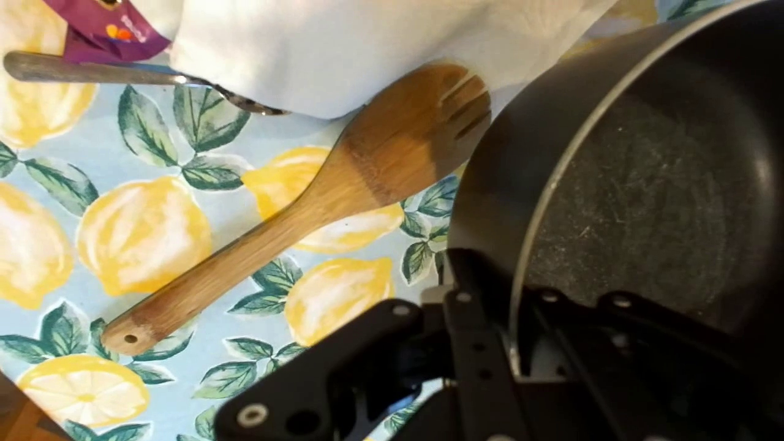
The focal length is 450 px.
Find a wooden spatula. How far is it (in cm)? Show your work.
Location: (294, 215)
Opposite edges: (105, 330), (484, 87)
Size in pixels = √((484 - 105)² + (330 - 87)²) = 450 px
Real size ≈ 26.6 cm
Depth = focal length × real size / size in pixels = 450 × 26.6 / 450 = 26.6 cm
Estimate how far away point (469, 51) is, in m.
0.231
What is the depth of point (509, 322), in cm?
12.7
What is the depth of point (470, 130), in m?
0.248
